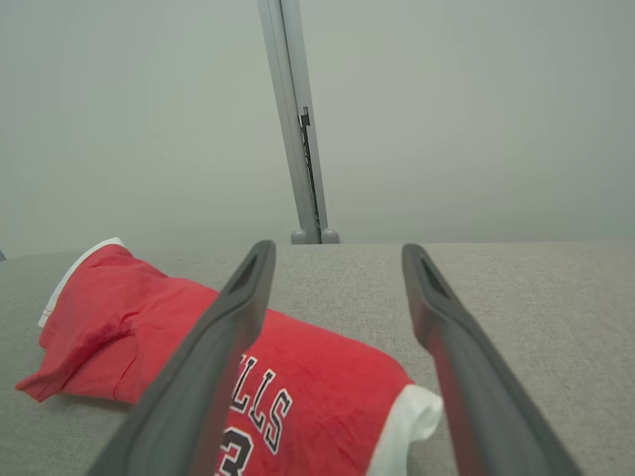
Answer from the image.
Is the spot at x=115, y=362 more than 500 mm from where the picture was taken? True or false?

false

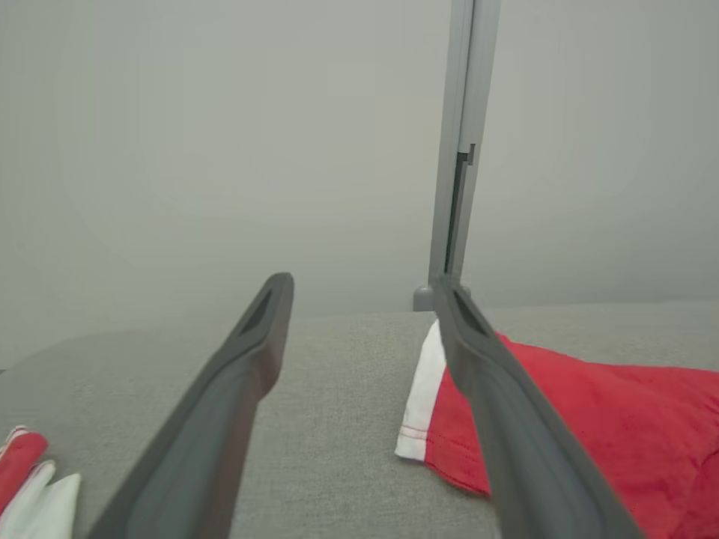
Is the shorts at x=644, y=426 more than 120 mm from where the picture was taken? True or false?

true

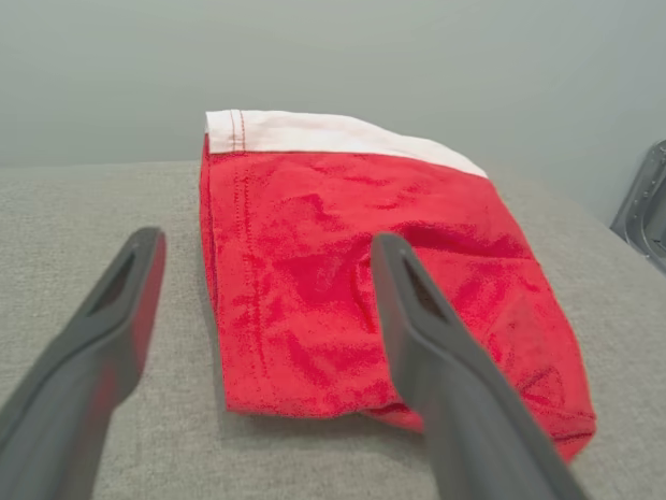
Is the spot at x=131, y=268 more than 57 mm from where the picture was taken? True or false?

true

